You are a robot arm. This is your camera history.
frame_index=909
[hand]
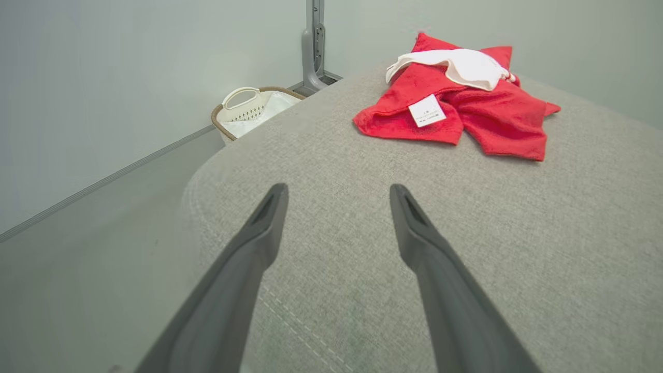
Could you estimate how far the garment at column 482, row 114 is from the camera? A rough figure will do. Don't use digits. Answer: Ten inches.
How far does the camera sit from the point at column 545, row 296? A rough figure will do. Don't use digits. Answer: Six inches.
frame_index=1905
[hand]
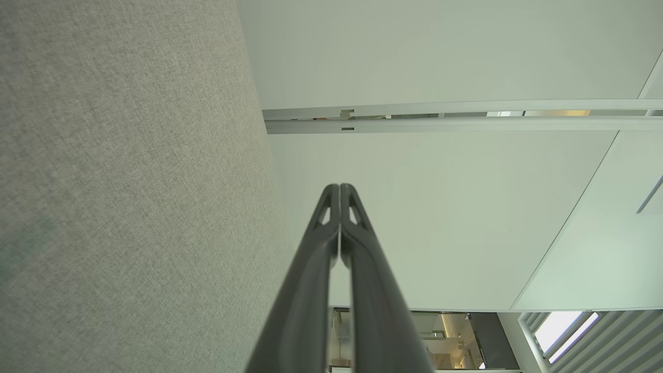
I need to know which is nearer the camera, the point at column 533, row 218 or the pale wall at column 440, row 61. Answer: The pale wall at column 440, row 61.
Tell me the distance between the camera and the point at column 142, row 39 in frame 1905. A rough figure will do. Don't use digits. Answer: Seven inches.
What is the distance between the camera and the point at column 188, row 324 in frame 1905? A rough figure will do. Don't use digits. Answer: Eight inches.
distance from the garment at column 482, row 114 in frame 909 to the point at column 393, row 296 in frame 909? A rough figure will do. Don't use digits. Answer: Eight inches.
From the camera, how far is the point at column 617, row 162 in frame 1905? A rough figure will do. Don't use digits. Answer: Twenty-nine inches.
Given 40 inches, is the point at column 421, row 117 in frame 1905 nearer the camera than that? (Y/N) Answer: Y.
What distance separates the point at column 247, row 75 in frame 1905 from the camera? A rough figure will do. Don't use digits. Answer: Thirteen inches.
